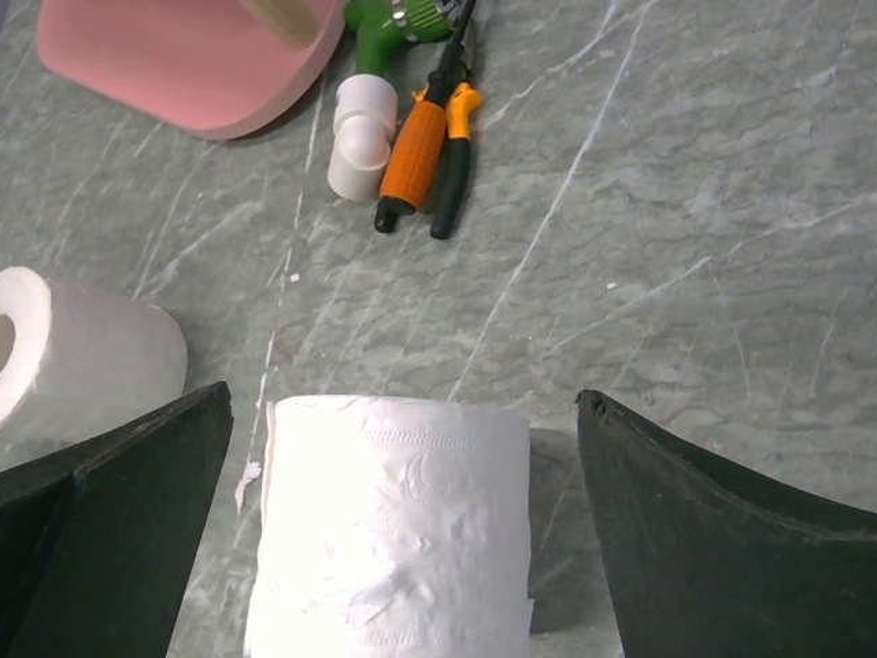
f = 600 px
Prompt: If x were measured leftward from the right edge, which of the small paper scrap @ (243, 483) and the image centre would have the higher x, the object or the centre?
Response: The object.

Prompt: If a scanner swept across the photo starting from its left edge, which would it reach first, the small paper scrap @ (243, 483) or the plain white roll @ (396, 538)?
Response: The small paper scrap.

